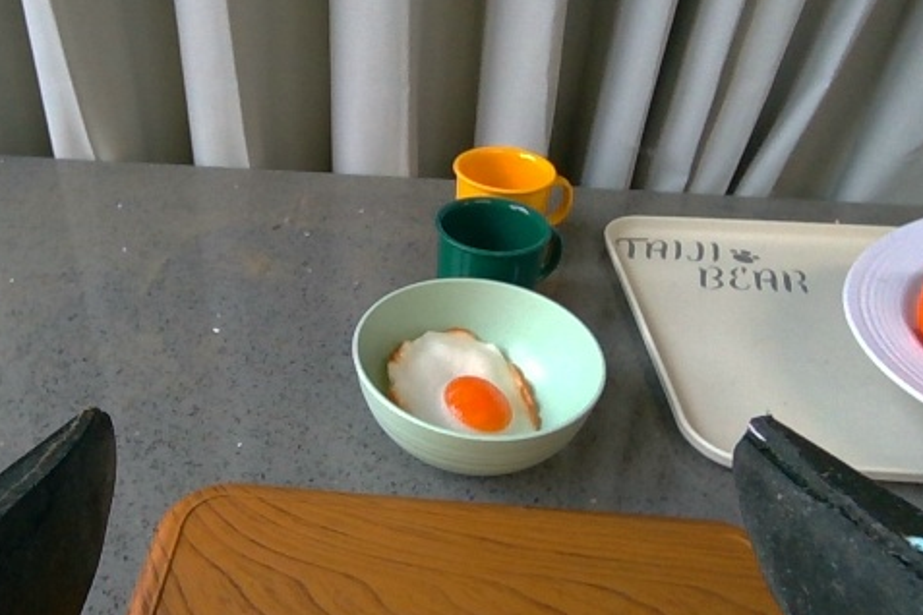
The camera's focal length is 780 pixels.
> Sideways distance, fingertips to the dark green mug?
The TCP must translate sideways to align with the dark green mug, by 77 mm to the right.
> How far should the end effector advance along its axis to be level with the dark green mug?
Counting only the direction the gripper points, the dark green mug is ahead of the jaw tips by 397 mm.
